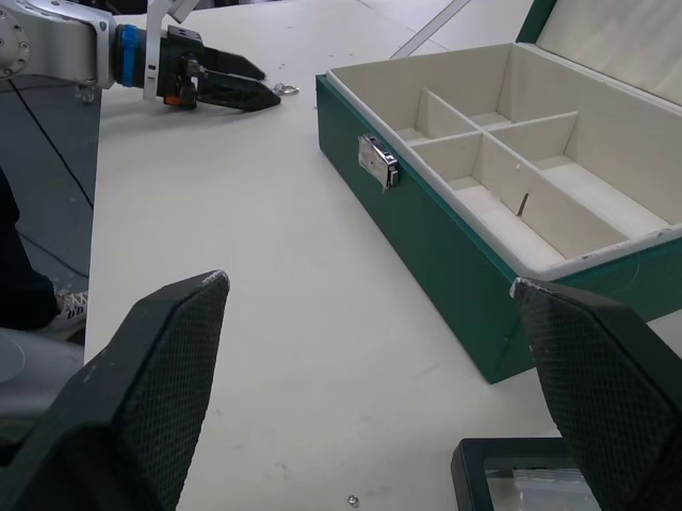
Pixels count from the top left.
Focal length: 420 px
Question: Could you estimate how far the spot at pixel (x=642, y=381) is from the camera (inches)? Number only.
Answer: 2.4

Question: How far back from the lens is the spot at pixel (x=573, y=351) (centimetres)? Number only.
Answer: 7.8

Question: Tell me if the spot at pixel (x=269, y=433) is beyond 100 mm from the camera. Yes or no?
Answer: yes

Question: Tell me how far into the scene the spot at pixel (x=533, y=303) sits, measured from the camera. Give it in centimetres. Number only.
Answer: 9.3

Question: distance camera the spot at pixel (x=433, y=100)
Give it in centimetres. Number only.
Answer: 31.4

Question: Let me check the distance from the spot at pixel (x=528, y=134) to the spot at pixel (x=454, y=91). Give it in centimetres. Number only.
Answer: 8.0

